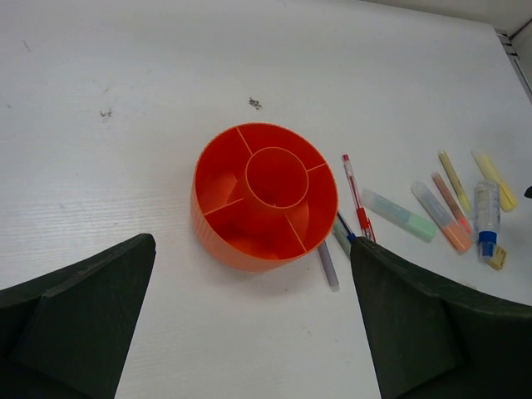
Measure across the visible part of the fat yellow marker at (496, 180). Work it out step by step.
True size ≈ 11.5 cm
Endpoints: (479, 149), (512, 209)
Size in the image = √((512 − 479)² + (209 − 149)²) = 68 px
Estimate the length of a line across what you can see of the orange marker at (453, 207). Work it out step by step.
True size ≈ 10.7 cm
Endpoints: (433, 173), (469, 233)
Size in the image = √((469 − 433)² + (233 − 173)²) = 70 px
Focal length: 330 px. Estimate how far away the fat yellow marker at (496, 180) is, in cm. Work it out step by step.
Depth = focal length × true size / size in the image = 330 × 11.5 / 68 = 55.8 cm
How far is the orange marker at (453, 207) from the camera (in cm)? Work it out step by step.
Depth = focal length × true size / size in the image = 330 × 10.7 / 70 = 50.4 cm
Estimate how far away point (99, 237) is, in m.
0.35
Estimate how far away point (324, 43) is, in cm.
55.5
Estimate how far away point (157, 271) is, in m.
0.35
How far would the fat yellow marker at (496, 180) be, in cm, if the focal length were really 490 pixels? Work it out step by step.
Depth = focal length × true size / size in the image = 490 × 11.5 / 68 = 82.9 cm
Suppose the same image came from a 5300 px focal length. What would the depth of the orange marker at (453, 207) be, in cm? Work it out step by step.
Depth = focal length × true size / size in the image = 5300 × 10.7 / 70 = 810.1 cm
